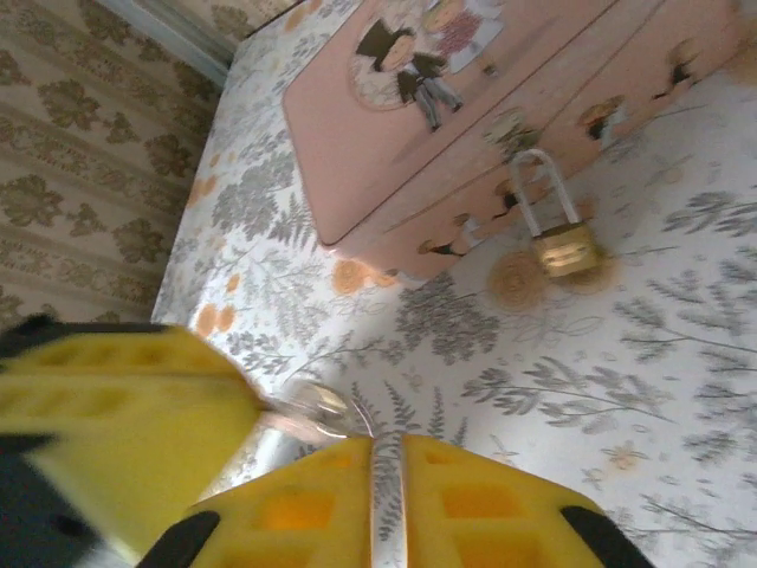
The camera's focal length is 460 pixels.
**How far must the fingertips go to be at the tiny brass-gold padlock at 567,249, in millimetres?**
190 millimetres

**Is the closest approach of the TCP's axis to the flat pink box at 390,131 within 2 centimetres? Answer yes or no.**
no

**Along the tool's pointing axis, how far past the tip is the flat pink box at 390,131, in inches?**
8 inches

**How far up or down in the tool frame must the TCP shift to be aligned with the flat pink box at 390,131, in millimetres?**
up 38 millimetres

